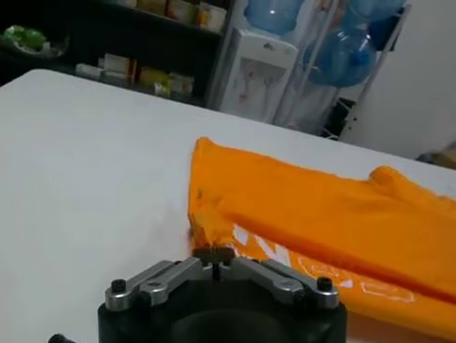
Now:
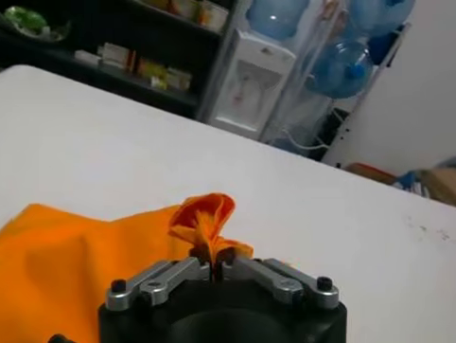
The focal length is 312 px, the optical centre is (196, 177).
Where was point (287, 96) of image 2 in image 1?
[290, 90]
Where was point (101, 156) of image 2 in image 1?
[138, 149]
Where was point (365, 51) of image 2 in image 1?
[367, 37]
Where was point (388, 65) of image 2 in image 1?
[391, 50]
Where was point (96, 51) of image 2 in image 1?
[96, 63]
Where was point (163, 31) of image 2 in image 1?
[161, 37]
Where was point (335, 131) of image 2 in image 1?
[343, 121]
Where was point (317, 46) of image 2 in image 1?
[318, 37]
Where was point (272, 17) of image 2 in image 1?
[272, 12]
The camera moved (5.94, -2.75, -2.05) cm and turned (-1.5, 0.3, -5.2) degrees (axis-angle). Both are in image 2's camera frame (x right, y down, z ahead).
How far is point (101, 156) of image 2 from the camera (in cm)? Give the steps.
In image 1: (138, 149)
Lens distortion: small
Corrected for the turn = (138, 149) rotated by (1.5, -0.3, 5.2) degrees = (139, 135)
Shift in x = 139 − 101 = 38 px
Pixels from centre = 139 − 196 = -57 px
Depth = (focal length × move right − pixels from centre × move ahead) / shift = (312 × 5.94 − (-57) × (-2.05)) / 38 = (1853.28 − 116.85) / 38 = 1736.43 / 38 = 45.7 cm
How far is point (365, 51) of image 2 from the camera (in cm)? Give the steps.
In image 1: (367, 37)
Lens distortion: small
Corrected for the turn = (367, 37) rotated by (1.5, -0.3, 5.2) degrees = (379, 44)
Shift in x = 379 − 365 = 14 px
Pixels from centre = 379 − 196 = 183 px
Depth = (focal length × move right − pixels from centre × move ahead) / shift = (312 × 5.94 − 183 × (-2.05)) / 14 = (1853.28 − (-375.15)) / 14 = 2228.43 / 14 = 159.2 cm
